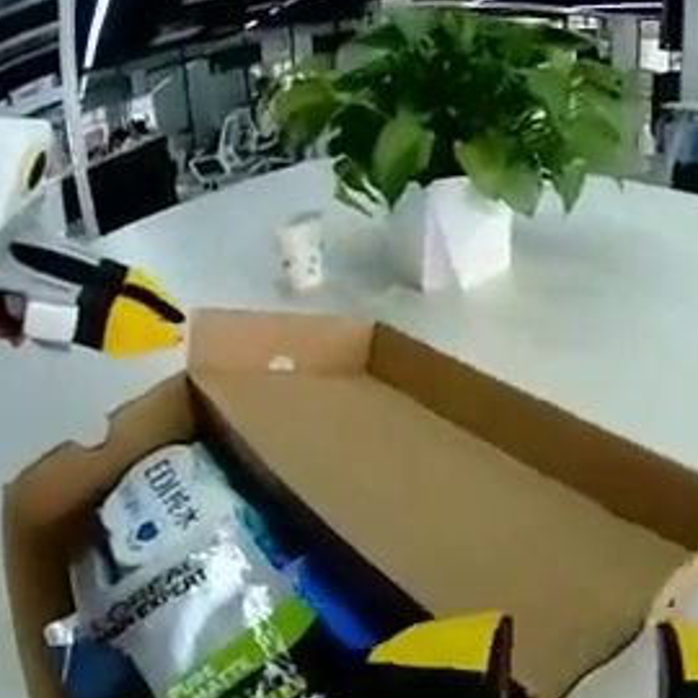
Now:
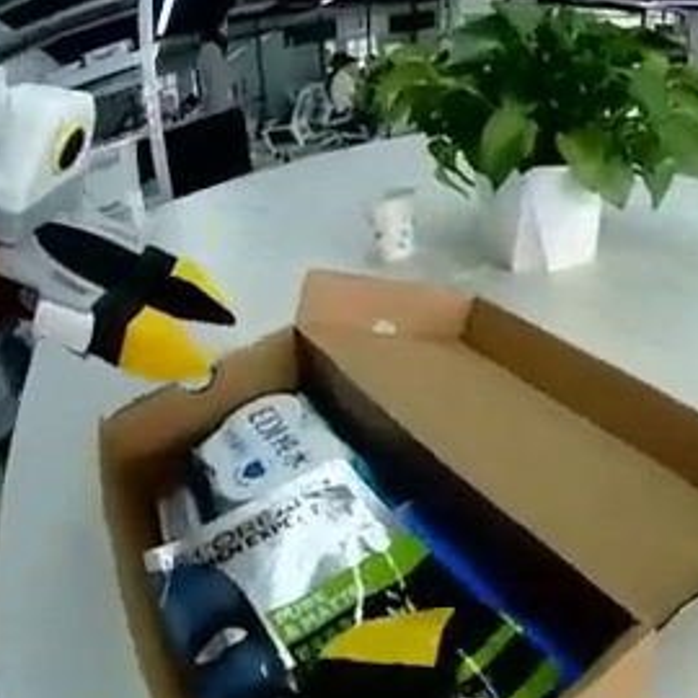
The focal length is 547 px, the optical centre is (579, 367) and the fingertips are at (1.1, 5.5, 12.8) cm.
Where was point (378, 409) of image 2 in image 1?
[262, 461]
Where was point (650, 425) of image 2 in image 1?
[566, 451]
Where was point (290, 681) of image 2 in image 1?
out of view
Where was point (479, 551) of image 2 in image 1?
[371, 613]
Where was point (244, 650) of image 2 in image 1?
out of view
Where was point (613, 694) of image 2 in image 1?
out of view
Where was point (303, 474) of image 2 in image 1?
[193, 534]
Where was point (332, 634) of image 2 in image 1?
out of view
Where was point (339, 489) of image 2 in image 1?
[227, 550]
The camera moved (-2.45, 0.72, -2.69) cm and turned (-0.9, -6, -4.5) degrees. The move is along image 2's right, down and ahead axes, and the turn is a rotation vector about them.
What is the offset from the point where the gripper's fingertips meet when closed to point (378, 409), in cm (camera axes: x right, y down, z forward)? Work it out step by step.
In image 1: (262, 461)
Lens distortion: too large to triangulate
Depth ≈ 25.6 cm
Right of the camera ≈ -9.9 cm
Down from the camera ≈ 2.1 cm
Offset = (right, down, depth) − fingertips = (-9.9, 2.1, 25.6) − (1.1, 5.5, 12.8) = (-11.0, -3.4, 12.8) cm
Between the fingers? no
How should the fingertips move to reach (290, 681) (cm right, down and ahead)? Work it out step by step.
In image 1: out of view, so can't triangulate
Depth ≈ 15.1 cm
Right of the camera ≈ -10.3 cm
Down from the camera ≈ 11.2 cm
Offset = (right, down, depth) − fingertips = (-10.3, 11.2, 15.1) − (1.1, 5.5, 12.8) = (-11.4, 5.7, 2.3) cm
Between the fingers? no
